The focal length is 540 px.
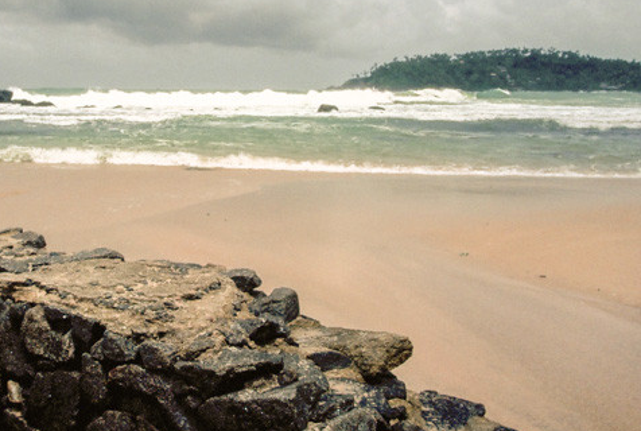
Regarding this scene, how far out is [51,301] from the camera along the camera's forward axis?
9.86ft

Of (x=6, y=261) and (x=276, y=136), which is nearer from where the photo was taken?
(x=6, y=261)

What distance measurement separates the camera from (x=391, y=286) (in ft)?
19.8

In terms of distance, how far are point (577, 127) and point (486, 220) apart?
65.3 feet

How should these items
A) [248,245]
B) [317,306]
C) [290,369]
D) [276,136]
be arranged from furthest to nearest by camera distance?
[276,136], [248,245], [317,306], [290,369]

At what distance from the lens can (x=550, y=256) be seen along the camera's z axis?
24.1 feet

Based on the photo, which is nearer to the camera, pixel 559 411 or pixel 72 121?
pixel 559 411

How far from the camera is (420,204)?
9.87m

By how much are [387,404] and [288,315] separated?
1482mm

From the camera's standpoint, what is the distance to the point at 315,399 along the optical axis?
8.15 ft

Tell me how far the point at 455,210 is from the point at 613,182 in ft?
18.3

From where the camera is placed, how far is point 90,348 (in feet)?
9.05

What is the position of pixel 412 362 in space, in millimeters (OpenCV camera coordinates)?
(666, 1077, 4408)

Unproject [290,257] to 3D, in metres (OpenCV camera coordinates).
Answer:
(-0.41, 0.48, 6.78)

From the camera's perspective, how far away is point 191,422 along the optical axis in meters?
2.48

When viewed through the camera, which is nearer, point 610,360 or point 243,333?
point 243,333

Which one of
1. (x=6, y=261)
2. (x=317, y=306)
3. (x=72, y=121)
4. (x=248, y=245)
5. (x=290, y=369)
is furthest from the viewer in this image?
(x=72, y=121)

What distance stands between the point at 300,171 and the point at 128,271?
31.9 feet

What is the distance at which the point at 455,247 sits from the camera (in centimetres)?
760

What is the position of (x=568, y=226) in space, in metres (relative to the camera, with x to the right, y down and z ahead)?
(3.67, 0.09, 8.63)

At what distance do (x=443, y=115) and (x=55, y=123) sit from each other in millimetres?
23049

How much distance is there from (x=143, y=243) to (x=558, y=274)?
513 centimetres

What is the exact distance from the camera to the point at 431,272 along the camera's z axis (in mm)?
6516
